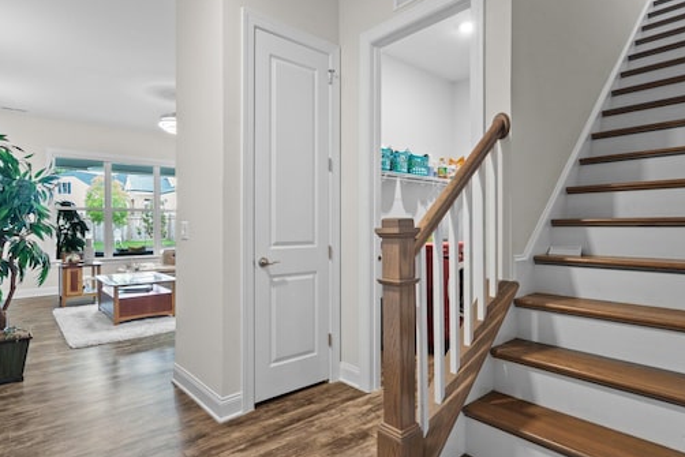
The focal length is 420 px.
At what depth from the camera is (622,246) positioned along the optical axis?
2.02 metres

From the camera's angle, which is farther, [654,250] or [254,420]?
[254,420]

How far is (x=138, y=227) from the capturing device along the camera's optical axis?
813 centimetres

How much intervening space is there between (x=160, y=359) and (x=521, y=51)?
11.5ft

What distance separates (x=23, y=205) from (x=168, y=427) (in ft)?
6.55

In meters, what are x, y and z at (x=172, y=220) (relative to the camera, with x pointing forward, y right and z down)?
(8.52, -3.32, -0.16)

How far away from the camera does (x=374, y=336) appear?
281 centimetres

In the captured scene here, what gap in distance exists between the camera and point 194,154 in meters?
2.86

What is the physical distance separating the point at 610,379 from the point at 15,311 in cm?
679

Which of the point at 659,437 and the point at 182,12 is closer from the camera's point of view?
the point at 659,437

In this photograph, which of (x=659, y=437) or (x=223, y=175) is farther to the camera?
(x=223, y=175)

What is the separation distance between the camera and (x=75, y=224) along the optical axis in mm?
7421

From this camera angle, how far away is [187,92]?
9.64ft

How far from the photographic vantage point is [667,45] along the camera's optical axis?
117 inches

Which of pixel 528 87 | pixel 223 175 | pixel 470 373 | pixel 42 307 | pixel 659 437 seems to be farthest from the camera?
pixel 42 307

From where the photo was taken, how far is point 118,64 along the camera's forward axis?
15.8ft

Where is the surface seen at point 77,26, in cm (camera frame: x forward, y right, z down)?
(391, -236, -181)

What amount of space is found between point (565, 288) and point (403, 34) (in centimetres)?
181

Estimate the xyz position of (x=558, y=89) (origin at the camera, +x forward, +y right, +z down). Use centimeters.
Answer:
(232, 125, -80)

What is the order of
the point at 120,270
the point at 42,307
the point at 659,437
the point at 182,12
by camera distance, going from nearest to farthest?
the point at 659,437 → the point at 182,12 → the point at 42,307 → the point at 120,270

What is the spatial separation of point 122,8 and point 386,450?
3854 millimetres

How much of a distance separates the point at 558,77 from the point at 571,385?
1693 millimetres

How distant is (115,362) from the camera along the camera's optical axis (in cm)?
358
